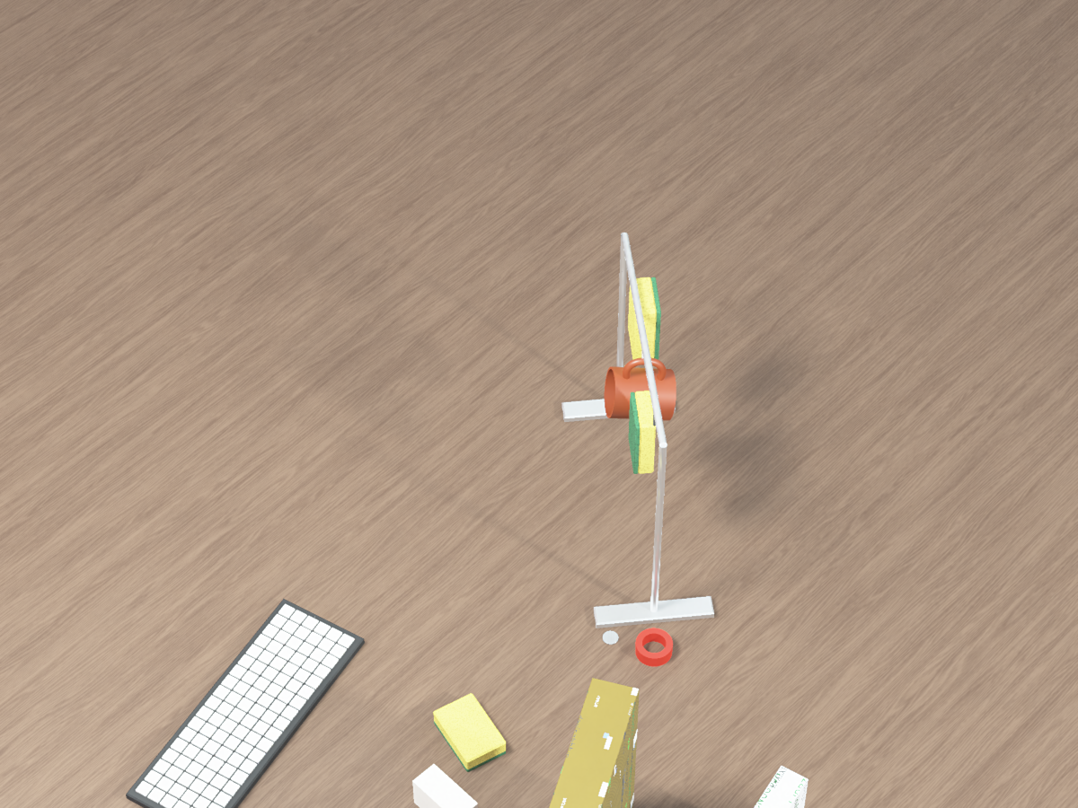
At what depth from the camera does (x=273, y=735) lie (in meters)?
3.45

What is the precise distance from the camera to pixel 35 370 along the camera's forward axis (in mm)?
3877

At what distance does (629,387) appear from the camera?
3.48 meters

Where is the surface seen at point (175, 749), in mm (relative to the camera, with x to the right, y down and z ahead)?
(-469, 446, 3440)

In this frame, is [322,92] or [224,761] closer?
[224,761]

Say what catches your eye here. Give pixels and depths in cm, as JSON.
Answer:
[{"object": "sponge", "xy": [469, 733], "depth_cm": 344.4}]

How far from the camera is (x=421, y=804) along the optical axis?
339.1 centimetres

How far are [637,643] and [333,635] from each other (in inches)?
15.94

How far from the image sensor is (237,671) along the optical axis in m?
3.52

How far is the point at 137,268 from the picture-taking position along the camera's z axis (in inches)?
157.75

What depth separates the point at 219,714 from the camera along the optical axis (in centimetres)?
347.8

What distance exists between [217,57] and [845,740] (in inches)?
62.73

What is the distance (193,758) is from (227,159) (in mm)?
1108

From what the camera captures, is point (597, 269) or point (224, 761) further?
point (597, 269)

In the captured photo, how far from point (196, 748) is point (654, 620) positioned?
0.63m

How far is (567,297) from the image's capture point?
396.9 cm

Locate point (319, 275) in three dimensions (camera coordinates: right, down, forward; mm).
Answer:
(-330, -193, 3998)
